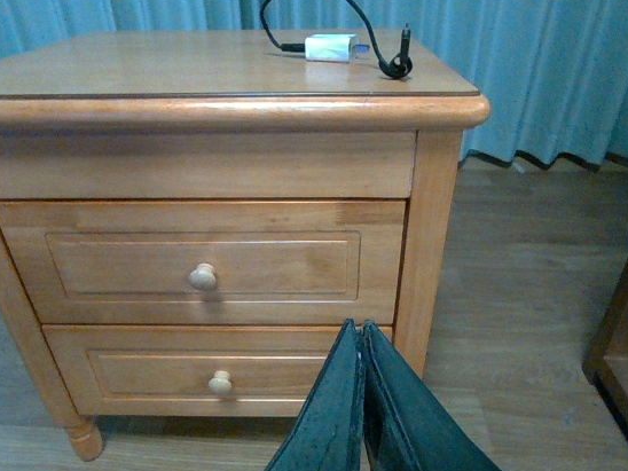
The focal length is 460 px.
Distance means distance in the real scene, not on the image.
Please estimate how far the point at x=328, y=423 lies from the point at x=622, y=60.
161.4 centimeters.
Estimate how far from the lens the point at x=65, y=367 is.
51.4 centimeters.
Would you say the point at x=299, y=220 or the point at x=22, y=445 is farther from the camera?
The point at x=22, y=445.
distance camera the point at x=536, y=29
129.9 centimeters.
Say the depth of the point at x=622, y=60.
130.5 centimeters.
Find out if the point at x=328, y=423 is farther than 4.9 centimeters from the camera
Yes.
